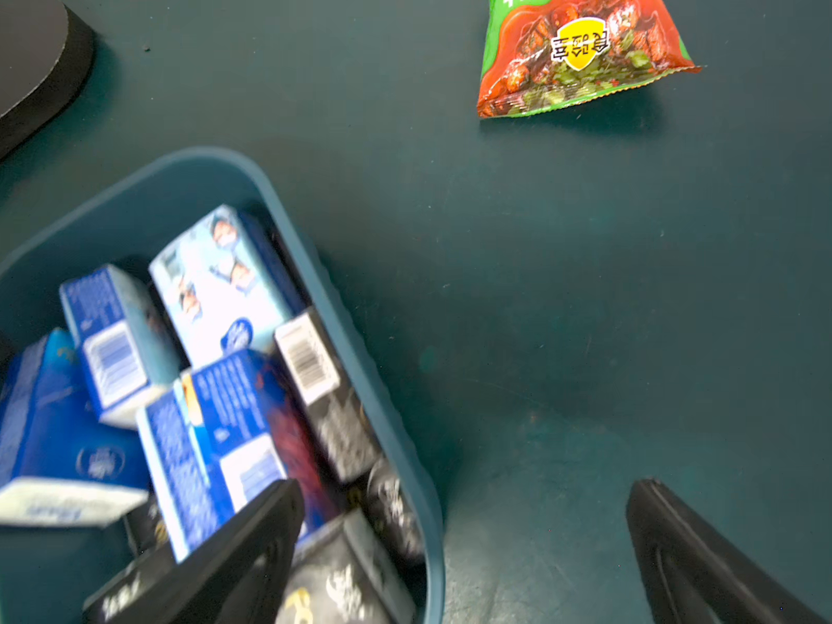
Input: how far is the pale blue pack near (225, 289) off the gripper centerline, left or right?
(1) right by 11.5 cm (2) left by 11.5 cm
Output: 2
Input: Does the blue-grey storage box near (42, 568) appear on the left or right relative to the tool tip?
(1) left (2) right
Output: 1
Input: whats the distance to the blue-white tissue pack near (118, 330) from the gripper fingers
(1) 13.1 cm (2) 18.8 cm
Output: 2
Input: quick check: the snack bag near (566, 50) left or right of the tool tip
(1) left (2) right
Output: 2
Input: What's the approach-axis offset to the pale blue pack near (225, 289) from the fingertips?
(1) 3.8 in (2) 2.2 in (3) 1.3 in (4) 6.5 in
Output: 1
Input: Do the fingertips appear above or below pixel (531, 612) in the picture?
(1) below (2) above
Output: 2
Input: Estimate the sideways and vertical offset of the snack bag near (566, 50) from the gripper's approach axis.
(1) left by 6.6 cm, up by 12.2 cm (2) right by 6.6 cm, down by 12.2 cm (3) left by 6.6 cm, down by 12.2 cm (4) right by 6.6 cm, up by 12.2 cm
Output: 4
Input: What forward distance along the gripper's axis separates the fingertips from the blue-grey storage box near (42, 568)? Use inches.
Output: 1.0 in
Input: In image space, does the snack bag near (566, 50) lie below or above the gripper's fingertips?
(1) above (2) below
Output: 1
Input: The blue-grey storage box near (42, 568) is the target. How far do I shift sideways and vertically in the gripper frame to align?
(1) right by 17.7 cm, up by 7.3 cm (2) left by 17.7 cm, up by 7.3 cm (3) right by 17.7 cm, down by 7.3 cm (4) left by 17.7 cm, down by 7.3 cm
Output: 4
